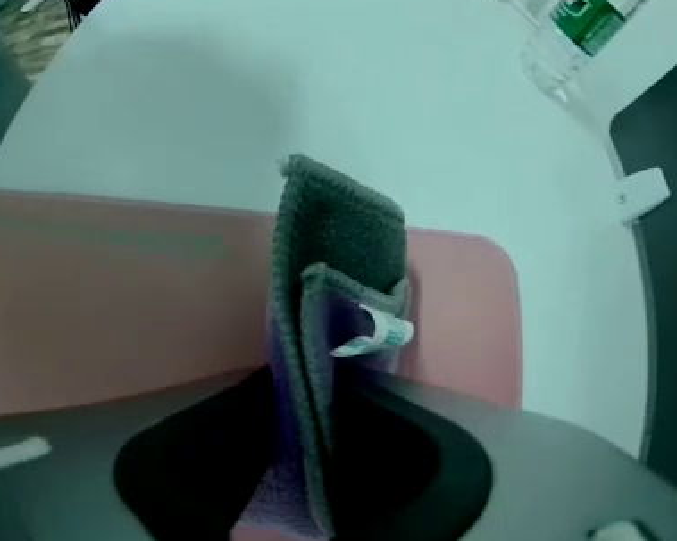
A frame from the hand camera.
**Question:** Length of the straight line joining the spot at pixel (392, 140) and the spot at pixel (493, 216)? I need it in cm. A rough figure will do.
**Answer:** 9 cm

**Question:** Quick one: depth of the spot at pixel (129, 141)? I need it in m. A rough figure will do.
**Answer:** 0.13 m

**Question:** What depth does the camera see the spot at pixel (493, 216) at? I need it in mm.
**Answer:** 170 mm

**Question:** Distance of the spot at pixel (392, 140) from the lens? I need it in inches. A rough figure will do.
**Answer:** 6 in

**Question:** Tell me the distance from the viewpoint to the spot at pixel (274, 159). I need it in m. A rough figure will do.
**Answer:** 0.14 m

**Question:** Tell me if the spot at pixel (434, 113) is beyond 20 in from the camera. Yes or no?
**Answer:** no

